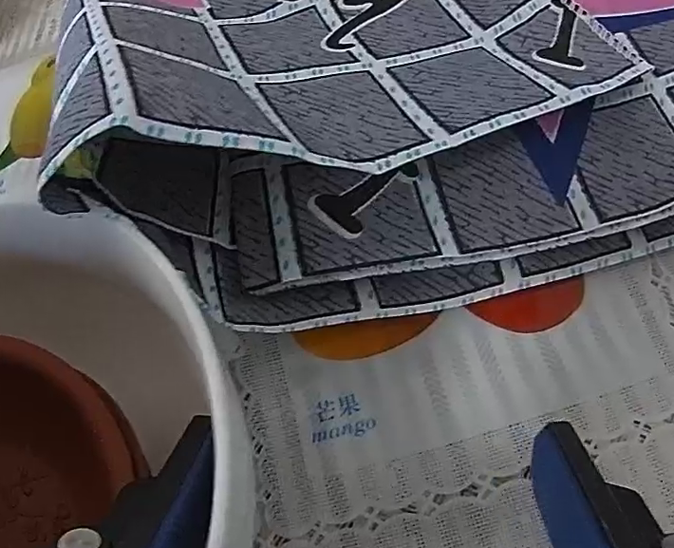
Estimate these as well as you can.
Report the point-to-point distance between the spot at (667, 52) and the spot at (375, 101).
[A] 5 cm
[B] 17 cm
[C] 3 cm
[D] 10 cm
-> D
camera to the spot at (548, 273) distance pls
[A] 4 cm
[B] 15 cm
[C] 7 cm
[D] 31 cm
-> B
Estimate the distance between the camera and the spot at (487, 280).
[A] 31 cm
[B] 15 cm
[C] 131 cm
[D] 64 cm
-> B
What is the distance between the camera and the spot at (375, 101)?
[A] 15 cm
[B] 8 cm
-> A
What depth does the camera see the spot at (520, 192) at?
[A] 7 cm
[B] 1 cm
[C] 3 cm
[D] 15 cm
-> D
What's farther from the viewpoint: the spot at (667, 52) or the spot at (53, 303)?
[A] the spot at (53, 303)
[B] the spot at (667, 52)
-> B
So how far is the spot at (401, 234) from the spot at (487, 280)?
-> 3 cm
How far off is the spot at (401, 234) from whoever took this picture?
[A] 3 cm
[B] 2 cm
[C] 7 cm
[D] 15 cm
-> D
